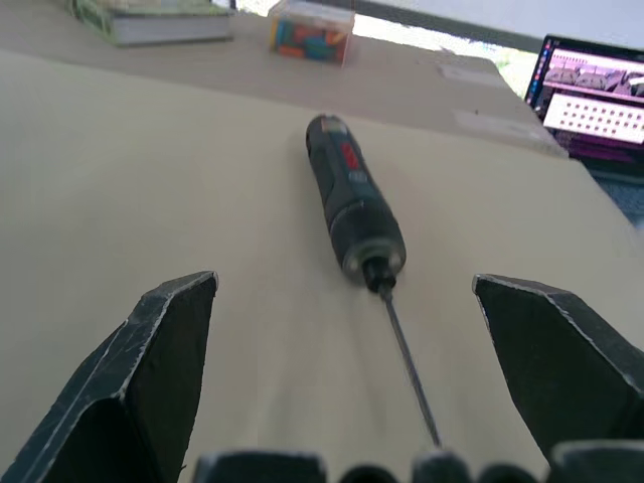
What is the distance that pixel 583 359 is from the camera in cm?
6.6

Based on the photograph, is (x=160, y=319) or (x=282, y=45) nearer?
(x=160, y=319)

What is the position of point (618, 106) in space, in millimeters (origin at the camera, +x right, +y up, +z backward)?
(636, 298, -850)

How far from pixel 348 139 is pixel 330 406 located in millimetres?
193

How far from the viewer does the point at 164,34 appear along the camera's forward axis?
483 millimetres

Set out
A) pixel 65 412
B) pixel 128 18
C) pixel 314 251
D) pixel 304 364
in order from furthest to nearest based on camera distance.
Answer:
pixel 128 18 → pixel 314 251 → pixel 304 364 → pixel 65 412

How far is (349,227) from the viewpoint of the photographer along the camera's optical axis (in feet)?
0.706

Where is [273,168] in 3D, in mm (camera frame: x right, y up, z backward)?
(-35, 51, -270)

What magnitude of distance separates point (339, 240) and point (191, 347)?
5.48 inches

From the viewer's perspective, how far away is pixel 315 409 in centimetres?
14.7

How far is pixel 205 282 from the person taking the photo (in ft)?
0.298

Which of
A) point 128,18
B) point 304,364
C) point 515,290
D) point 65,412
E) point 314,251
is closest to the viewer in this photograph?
point 65,412

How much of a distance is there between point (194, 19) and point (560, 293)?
556mm

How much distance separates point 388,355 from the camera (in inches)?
6.69

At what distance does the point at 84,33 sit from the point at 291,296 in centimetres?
45.5

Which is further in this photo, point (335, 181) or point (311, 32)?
point (311, 32)

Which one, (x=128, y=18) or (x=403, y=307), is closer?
(x=403, y=307)

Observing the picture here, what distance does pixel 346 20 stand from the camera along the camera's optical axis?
1.762 ft

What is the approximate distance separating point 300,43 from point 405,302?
45.7cm

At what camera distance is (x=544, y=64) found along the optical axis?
811mm

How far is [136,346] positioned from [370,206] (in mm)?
173

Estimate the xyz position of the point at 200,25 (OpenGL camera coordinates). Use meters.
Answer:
(-0.161, 0.282, -0.505)

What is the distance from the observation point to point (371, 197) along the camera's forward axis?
23.0cm
